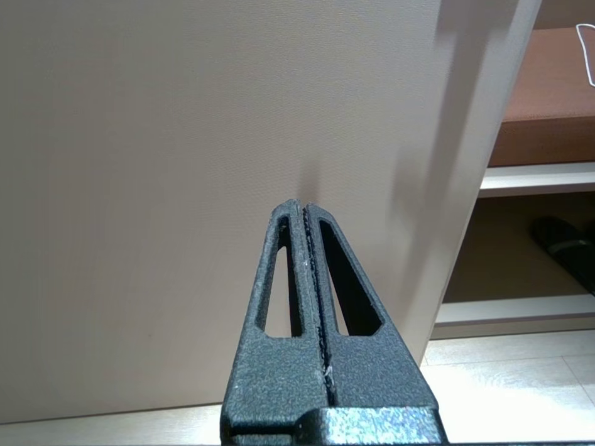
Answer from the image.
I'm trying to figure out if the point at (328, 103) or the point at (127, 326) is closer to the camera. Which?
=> Should be the point at (328, 103).
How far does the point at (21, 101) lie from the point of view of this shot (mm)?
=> Roughly 400 millimeters.
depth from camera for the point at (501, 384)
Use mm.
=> The depth is 877 millimeters.
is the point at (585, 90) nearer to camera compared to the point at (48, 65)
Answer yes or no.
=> no
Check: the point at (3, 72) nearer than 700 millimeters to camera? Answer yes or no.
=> yes
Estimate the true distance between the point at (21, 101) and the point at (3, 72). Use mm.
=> I'd say 30 millimeters.
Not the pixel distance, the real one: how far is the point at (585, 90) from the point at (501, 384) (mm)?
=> Around 581 millimeters.
